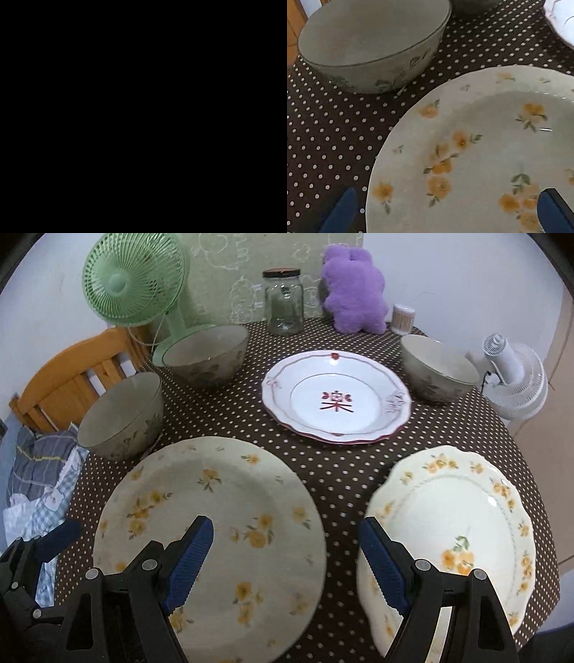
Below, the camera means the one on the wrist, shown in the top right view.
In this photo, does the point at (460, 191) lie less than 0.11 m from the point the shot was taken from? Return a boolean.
false

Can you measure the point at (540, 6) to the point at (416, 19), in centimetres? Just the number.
19.7

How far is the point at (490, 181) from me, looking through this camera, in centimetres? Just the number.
15.7

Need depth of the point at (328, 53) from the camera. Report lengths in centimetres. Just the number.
18.7

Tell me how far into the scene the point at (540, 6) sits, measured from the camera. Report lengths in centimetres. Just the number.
28.8

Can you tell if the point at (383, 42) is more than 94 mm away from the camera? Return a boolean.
true

